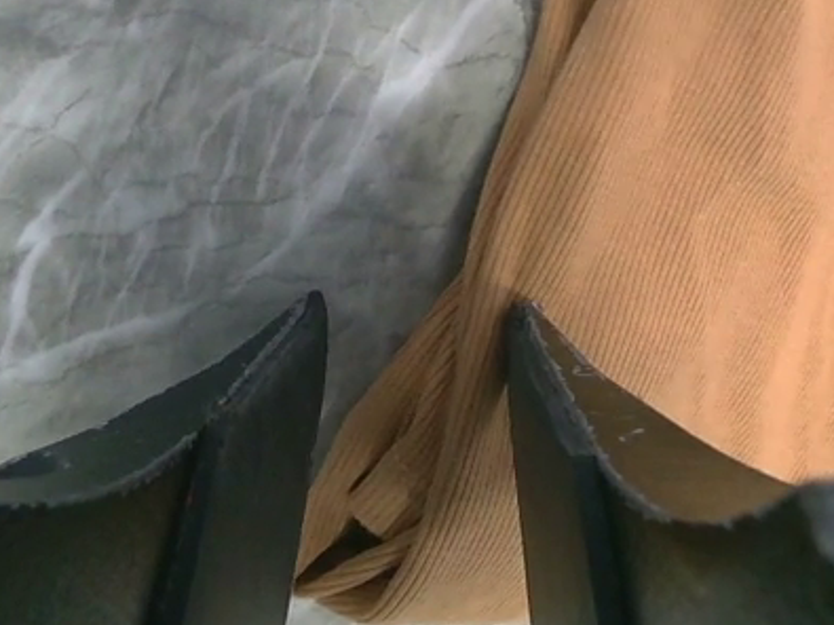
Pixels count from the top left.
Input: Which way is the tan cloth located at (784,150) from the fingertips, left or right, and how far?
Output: 7.2 cm right
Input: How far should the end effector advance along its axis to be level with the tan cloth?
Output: 3.4 cm
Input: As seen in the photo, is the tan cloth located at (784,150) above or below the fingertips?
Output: above
